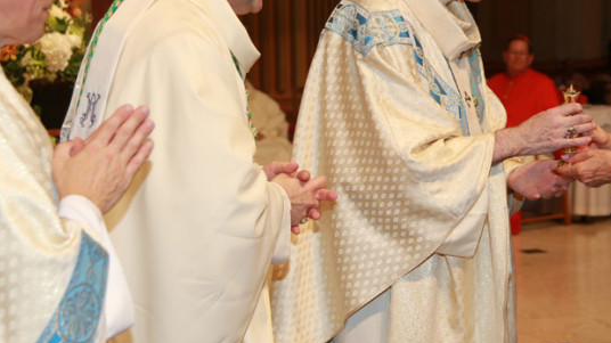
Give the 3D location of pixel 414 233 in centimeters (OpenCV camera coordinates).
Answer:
(26, 15, 260)

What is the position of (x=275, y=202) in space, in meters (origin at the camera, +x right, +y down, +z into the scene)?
(-0.06, 0.06, 2.11)

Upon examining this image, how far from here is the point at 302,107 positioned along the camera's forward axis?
2796 mm

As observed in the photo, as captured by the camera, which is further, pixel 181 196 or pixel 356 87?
pixel 356 87

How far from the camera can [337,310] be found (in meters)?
2.72

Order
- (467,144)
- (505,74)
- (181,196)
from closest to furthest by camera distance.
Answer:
(181,196) < (467,144) < (505,74)

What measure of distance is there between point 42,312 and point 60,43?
2355 millimetres

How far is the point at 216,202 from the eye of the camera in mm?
1984

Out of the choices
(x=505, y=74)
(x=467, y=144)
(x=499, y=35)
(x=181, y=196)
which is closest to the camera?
(x=181, y=196)

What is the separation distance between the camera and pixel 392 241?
104 inches

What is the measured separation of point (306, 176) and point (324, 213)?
1.62 feet

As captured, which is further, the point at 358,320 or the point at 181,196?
the point at 358,320

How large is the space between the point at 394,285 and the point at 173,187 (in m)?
0.88

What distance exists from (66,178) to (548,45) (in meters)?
13.2

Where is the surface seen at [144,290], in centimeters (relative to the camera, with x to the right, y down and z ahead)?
(-31, 23, 207)

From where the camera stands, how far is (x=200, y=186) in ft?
6.52

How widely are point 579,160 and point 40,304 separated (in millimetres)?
1761

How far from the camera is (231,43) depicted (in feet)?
7.29

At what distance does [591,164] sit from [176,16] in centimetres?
128

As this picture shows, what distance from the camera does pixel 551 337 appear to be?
18.0 ft

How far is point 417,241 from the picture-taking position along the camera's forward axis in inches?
103

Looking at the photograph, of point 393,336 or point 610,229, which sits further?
point 610,229

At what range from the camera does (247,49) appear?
226 cm
